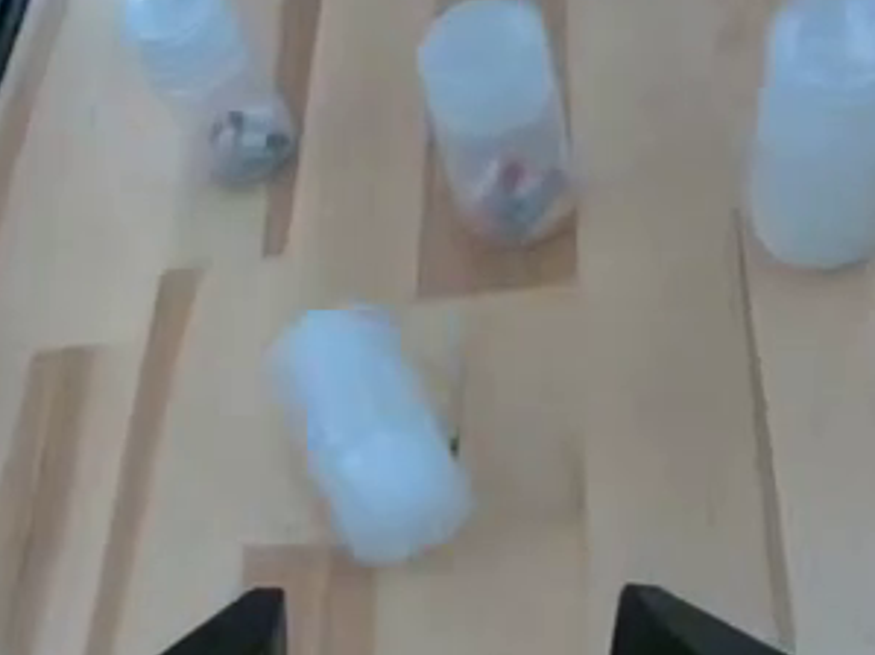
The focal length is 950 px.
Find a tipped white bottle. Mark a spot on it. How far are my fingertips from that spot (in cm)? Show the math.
Where the fingertips would meet: pixel (458, 630), depth: about 10.9 cm
Tipped white bottle: pixel (370, 475), depth: about 22.2 cm
Ahead = object depth - fingertip depth = 22.2 - 10.9 = 11.3 cm
Right of the fingertips: about -1.0 cm
Down from the fingertips: about -1.7 cm
Total distance = sqrt(ahead^2 + right^2 + down^2) = sqrt(11.3^2 + (-1.0)^2 + (-1.7)^2) = 11.5 cm
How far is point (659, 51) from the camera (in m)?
0.294
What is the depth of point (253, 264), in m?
0.303
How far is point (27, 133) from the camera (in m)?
0.374
